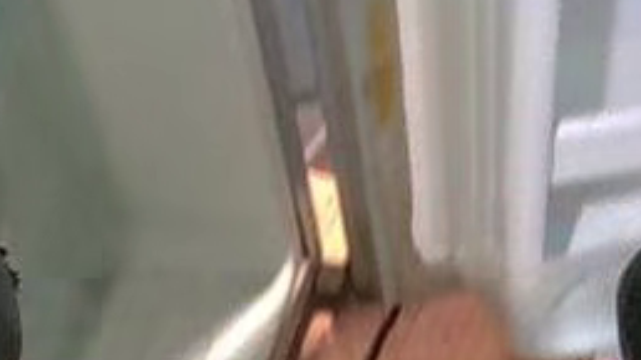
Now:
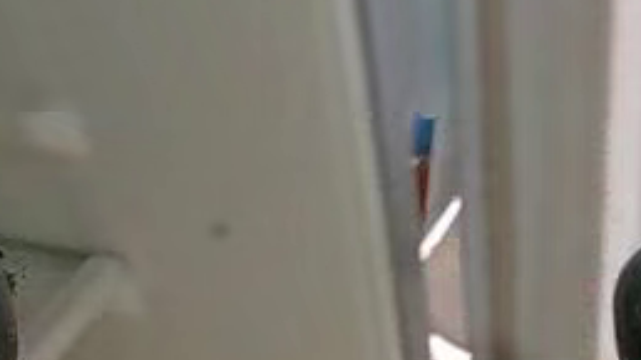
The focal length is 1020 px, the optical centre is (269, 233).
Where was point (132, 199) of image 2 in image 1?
out of view
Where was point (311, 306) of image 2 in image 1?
out of view
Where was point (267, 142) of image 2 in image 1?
out of view
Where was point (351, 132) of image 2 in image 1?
out of view
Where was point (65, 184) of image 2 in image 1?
out of view
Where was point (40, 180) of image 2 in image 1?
out of view
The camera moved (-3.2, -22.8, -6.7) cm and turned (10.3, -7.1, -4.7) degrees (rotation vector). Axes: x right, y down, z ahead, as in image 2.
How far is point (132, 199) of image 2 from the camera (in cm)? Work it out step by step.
In image 1: out of view, so can't triangulate
Depth by eye ≈ 28.2 cm
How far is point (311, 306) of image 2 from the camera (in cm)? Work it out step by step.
In image 1: out of view, so can't triangulate
Depth by eye ≈ 28.4 cm
